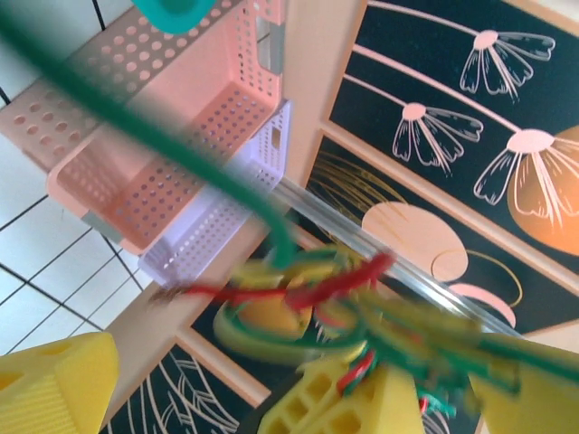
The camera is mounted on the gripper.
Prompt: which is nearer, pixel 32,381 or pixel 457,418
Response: pixel 32,381

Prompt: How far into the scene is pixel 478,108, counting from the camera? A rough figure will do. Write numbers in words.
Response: twenty inches

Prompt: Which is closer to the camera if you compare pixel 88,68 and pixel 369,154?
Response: pixel 88,68

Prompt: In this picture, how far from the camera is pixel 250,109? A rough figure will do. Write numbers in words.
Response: twenty-one inches

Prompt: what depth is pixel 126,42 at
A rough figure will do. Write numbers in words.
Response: twelve inches

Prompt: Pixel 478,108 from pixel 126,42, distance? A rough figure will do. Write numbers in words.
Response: eighteen inches

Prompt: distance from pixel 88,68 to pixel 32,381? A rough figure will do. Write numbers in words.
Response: twelve inches

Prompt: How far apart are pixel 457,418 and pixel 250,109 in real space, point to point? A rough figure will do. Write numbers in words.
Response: twenty-nine inches

